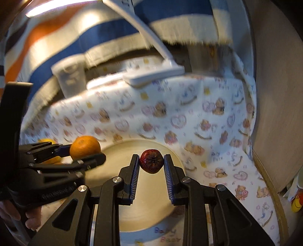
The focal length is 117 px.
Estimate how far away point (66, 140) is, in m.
0.31
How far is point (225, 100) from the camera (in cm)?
20.9
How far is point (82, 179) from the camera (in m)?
0.09
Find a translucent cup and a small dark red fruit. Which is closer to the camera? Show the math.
Translucent cup: pixel (70, 79), depth ≈ 22.5 cm
Small dark red fruit: pixel (151, 161), depth ≈ 11.0 cm
Compare the depths: 11.0 < 22.5
Answer: small dark red fruit
